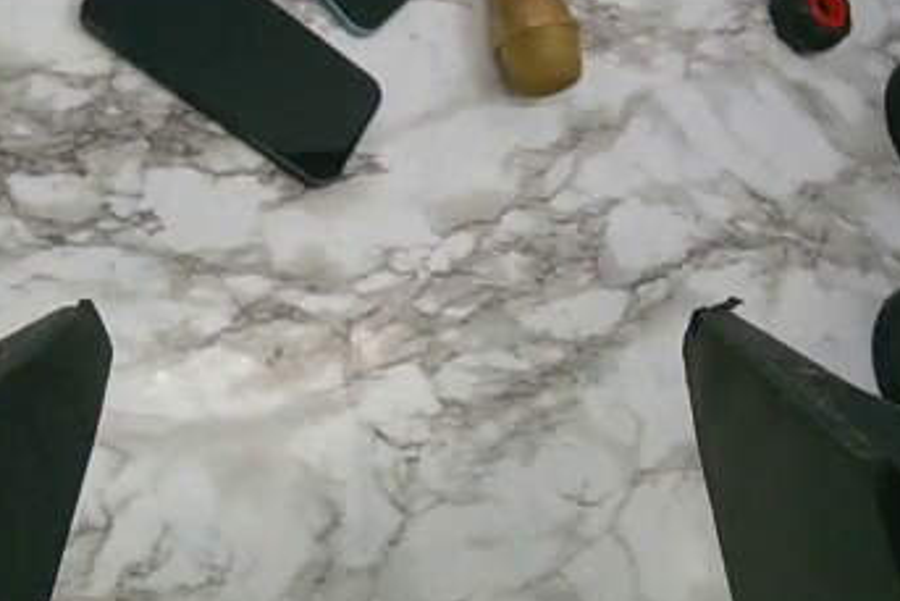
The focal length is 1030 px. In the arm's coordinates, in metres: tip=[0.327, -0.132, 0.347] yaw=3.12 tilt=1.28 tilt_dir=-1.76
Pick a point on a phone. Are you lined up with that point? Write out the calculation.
Phone: pixel (171, 9)
Going straight down, the gripper lands at: (42, 505)
Offset right in the picture ≈ 0.028 m
Offset up in the picture ≈ 0.230 m
Picture right, in the arm's axes = (cos(yaw), sin(yaw)) = (cos(3.12), sin(3.12)) = (-1.000, 0.022)
Picture up, in the arm's axes = (-sin(yaw), cos(yaw)) = (-0.022, -1.000)
Move = offset right × picture right + offset up × picture up = 0.028 × (-1.000, 0.022) + 0.230 × (-0.022, -1.000) = (-0.033, -0.229) m
New position = tip + move = (0.327, -0.132) + (-0.033, -0.229) = (0.294, -0.361) m
Distance to move = √((-0.033)² + (-0.229)²) = 0.231 m
Lined up (within 0.02 m)? 0.231 ≥ 0.02, so no
